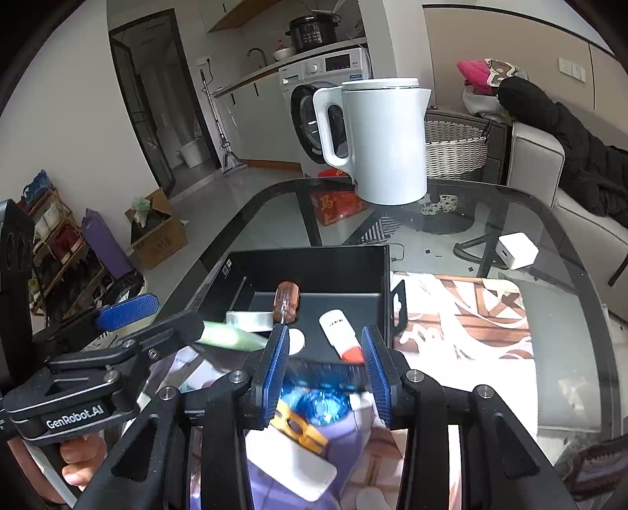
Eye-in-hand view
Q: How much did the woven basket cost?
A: I can't tell the basket's price from the photo.
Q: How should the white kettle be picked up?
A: By its handle, keeping it upright
Q: Of the printed mat located at <471, 321> and the white kettle located at <377, 136>, which lies nearer to the camera? Tell me briefly.
A: The printed mat, I think.
Q: Say the depth of the surface at <279, 70>. In cm, please. Answer in a sentence.
A: That's 105.2 cm.
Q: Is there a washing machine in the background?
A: Yes, a front-loading washing machine stands under the counter.
Q: what depth is the black open box located at <314, 270> at
In cm, please. Answer in a sentence.
A: Its depth is about 25.7 cm.
Q: Is the point located at <286, 301> less than 19 cm out from the lens? Write 1 for yes and 0 for no.
A: 0
